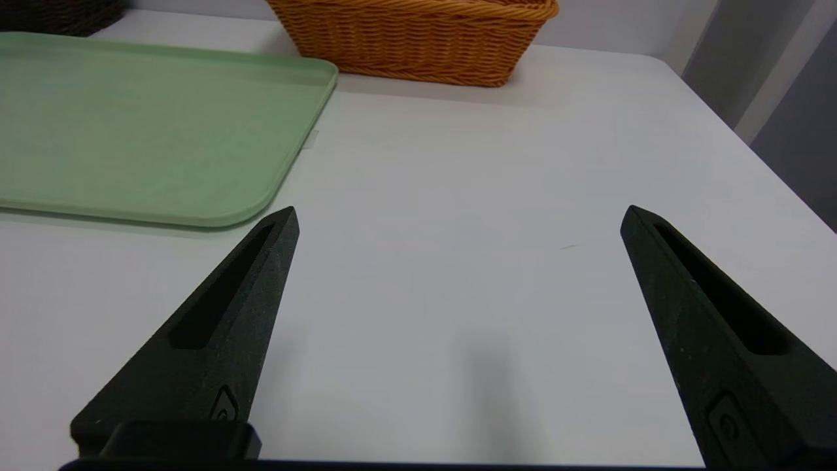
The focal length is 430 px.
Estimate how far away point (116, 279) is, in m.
0.235
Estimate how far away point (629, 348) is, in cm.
22.2
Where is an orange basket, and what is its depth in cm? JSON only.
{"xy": [452, 41], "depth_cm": 41.3}
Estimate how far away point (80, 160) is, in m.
0.308
